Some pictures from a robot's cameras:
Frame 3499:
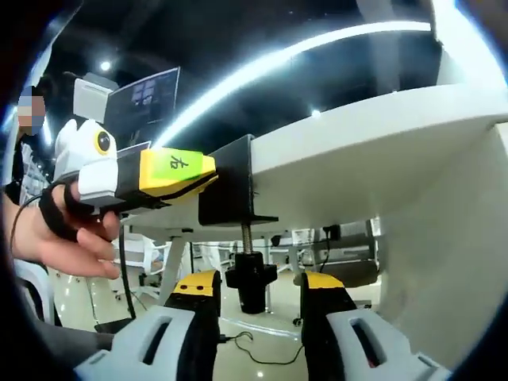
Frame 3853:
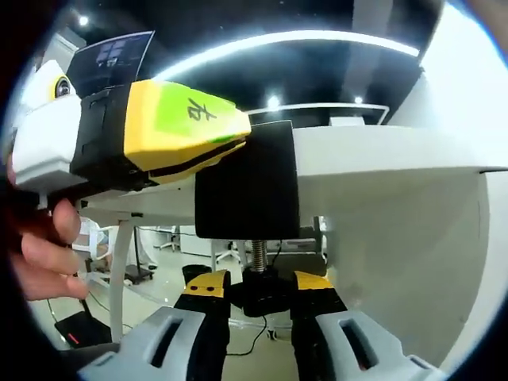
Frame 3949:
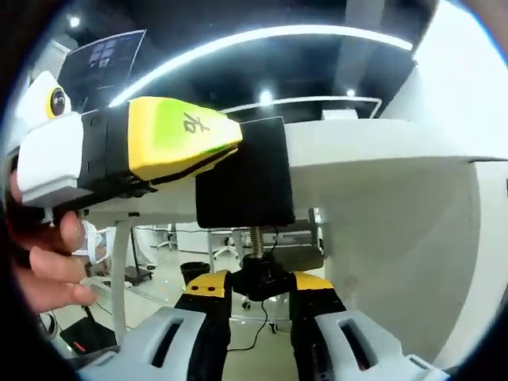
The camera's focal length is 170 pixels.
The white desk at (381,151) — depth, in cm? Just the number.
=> 7.0
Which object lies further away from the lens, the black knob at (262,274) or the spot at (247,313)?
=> spot at (247,313)
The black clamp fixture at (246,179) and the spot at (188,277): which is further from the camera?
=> spot at (188,277)
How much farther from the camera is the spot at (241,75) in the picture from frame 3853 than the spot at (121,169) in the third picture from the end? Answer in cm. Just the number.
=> 224.8
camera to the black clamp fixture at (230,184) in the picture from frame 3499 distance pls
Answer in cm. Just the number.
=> 10.2
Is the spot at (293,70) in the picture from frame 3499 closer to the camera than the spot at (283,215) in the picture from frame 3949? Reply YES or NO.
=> NO
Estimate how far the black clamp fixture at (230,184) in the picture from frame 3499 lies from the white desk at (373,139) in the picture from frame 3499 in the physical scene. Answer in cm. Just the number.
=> 8.4
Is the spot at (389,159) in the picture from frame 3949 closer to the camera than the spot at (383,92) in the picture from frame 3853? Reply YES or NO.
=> YES
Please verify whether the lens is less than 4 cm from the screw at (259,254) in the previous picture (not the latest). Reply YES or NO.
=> NO
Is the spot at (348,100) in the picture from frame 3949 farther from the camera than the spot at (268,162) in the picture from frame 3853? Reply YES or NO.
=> YES
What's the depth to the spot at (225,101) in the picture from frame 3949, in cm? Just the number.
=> 299.2
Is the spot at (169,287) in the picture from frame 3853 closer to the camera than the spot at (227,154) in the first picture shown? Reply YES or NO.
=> NO
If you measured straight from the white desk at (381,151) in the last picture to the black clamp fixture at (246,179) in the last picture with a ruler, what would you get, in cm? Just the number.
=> 7.2
